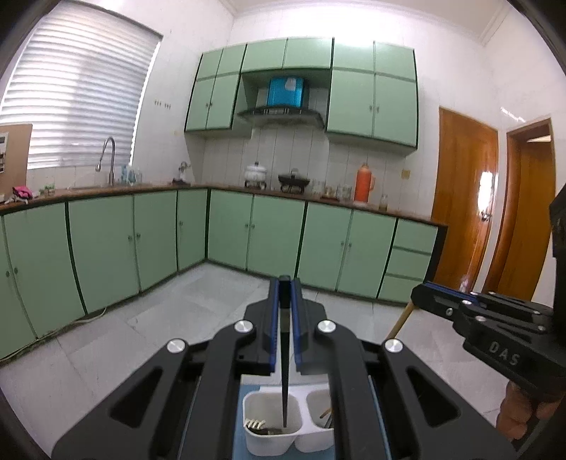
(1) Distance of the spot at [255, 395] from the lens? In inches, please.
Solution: I'd estimate 9 in.
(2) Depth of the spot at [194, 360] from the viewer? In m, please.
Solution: 0.06 m or so.
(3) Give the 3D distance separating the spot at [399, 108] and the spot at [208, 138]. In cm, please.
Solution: Roughly 218 cm.
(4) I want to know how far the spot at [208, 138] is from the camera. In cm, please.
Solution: It's about 246 cm away.
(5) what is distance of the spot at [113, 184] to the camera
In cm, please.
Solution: That's 129 cm.
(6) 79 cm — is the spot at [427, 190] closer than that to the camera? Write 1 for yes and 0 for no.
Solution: 0
